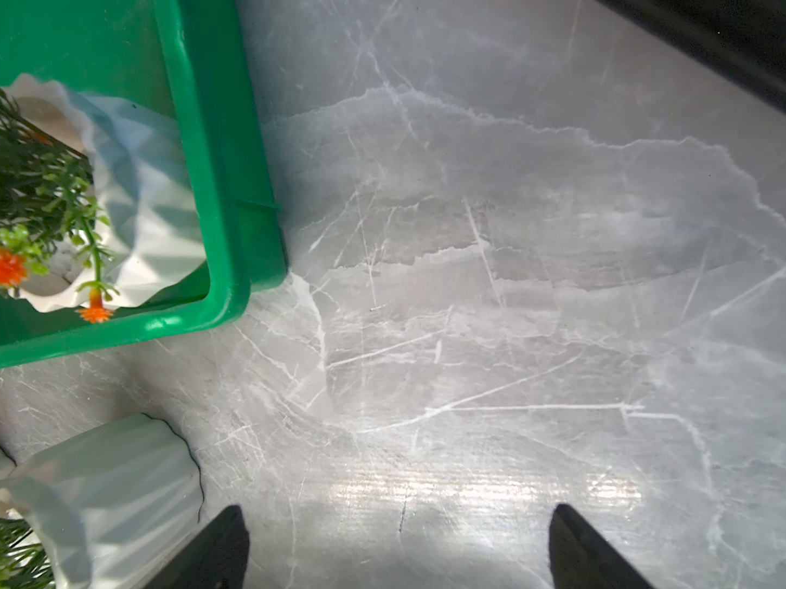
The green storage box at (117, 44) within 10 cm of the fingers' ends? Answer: no
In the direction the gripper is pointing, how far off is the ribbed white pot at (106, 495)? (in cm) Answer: 7.2 cm
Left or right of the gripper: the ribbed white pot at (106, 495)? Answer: left
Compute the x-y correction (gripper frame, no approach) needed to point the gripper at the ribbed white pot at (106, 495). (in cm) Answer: 15.8 cm left, 8.0 cm down
